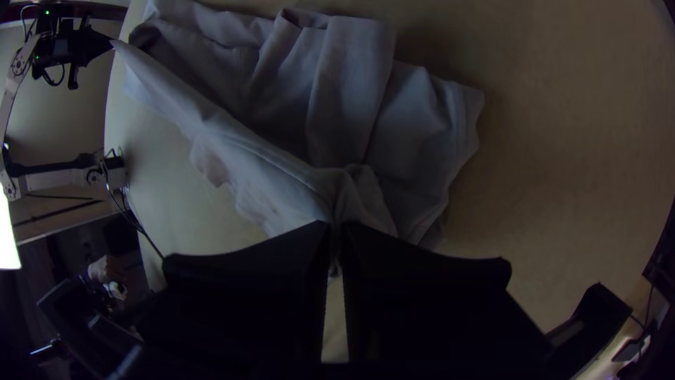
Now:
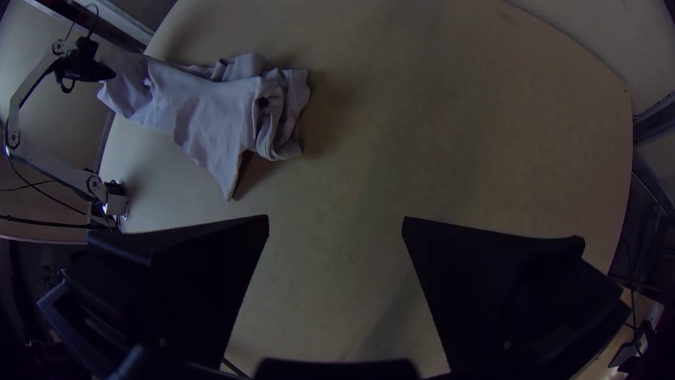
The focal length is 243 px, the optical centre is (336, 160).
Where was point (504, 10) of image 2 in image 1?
out of view
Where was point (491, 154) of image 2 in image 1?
[527, 97]
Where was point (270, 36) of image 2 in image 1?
out of view
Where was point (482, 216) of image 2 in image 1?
[508, 190]
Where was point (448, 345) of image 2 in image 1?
on the gripper
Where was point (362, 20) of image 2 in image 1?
out of view
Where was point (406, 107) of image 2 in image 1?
[393, 22]
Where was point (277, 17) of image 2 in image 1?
out of view
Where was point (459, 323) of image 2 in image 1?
on the gripper
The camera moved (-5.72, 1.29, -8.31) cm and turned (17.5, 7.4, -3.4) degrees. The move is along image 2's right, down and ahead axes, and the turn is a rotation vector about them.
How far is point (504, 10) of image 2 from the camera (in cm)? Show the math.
Match in image 1: out of view, so can't triangulate
Depth by eye ≈ 25.8 cm
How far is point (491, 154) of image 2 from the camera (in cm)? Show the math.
Match in image 1: (527, 97)
Lens distortion: too large to triangulate
Depth by eye ≈ 24.1 cm
